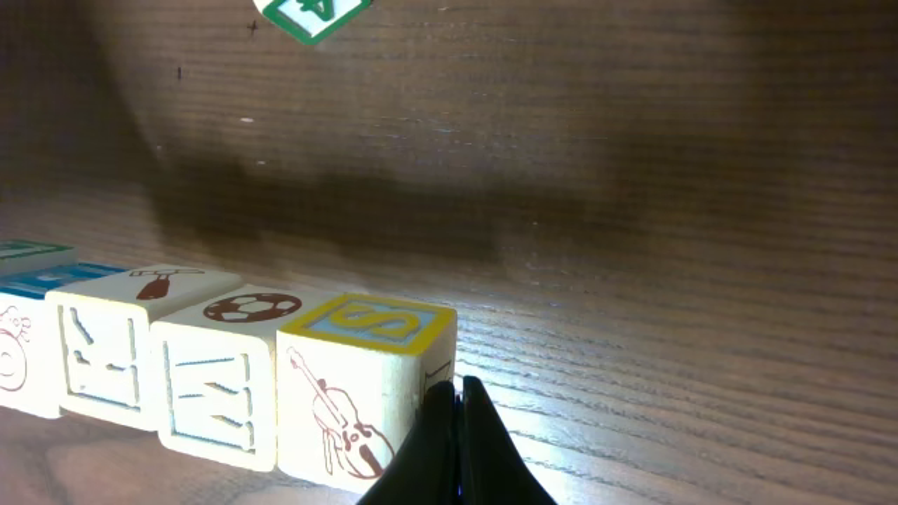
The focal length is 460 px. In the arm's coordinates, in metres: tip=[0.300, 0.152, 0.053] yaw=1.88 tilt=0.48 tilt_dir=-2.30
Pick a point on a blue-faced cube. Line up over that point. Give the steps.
Blue-faced cube: pixel (32, 387)
Spot straight below the gripper: (493, 349)
Offset right in the picture ≈ -0.106 m
Offset up in the picture ≈ -0.001 m
Picture right, in the arm's axes = (cos(yaw), sin(yaw)) = (cos(1.88), sin(1.88)) = (-0.304, 0.953)
Picture up, in the arm's axes = (-sin(yaw), cos(yaw)) = (-0.953, -0.304)
Move = offset right * picture right + offset up * picture up = -0.106 * (-0.304, 0.953) + (-0.001) * (-0.953, -0.304) = (0.033, -0.101) m
New position = tip + move = (0.300, 0.152) + (0.033, -0.101) = (0.333, 0.051) m
Length of the move = sqrt(0.033^2 + (-0.101)^2) = 0.106 m
Already lined up (within 0.02 m)? 0.106 >= 0.02, so no
